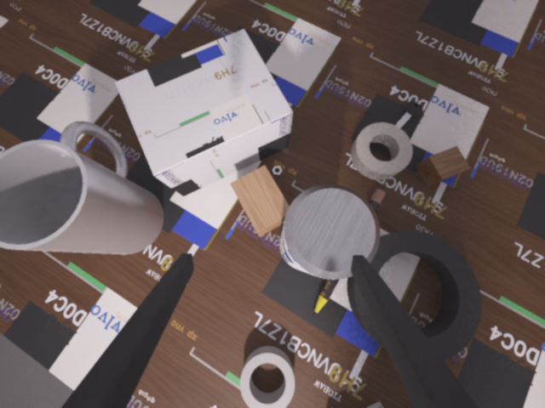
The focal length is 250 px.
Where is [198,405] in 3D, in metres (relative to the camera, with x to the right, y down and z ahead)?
(-0.068, 0.188, 0.232)

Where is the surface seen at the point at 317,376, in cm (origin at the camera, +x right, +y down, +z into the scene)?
(4.2, 16.3, 23.7)

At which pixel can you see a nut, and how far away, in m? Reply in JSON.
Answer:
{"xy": [277, 173], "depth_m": 0.277}

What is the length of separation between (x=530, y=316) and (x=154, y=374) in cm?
37.1

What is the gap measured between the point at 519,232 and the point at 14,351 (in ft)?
4.310

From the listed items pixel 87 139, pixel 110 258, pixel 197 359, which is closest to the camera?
pixel 197 359

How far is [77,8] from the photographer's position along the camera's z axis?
33.7 centimetres

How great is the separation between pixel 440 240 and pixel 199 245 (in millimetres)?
241

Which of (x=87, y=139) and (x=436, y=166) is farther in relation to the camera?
(x=87, y=139)

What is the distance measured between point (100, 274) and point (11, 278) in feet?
0.302

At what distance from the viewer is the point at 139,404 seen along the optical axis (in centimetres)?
23.3

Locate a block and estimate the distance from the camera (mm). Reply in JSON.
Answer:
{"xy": [261, 200], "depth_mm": 233}

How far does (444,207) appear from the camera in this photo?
272 mm

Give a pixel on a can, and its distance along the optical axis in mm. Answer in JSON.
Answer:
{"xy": [329, 231], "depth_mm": 133}

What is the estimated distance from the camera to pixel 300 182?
11.01 inches

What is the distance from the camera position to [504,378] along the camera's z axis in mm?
235

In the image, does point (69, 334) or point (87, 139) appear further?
point (87, 139)

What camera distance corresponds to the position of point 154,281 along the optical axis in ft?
0.844

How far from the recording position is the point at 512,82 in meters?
0.306

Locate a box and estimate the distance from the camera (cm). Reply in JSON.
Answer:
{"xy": [207, 113], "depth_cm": 22.0}

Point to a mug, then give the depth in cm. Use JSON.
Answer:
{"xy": [56, 193], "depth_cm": 21.6}

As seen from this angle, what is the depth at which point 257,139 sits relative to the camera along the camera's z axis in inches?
9.31
